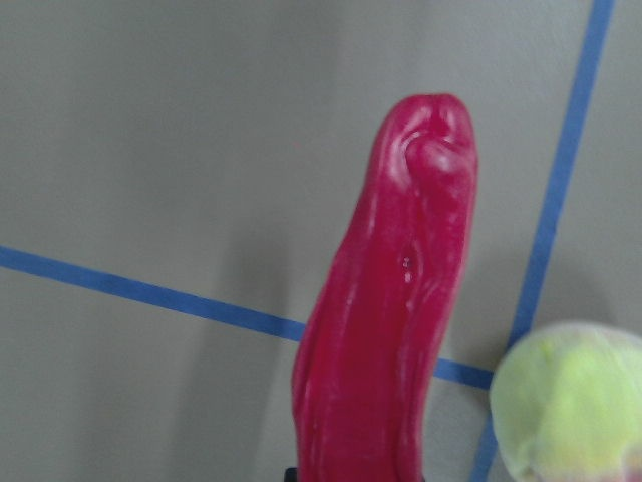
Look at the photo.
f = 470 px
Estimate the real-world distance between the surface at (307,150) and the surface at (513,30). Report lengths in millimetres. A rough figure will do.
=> 114 mm
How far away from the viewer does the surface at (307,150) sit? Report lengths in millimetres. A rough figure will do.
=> 230 mm
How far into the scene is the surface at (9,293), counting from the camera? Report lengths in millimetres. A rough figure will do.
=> 238 mm
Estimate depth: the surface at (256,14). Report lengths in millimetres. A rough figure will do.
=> 223 mm
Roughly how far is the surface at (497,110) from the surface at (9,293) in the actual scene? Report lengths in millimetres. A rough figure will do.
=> 262 mm
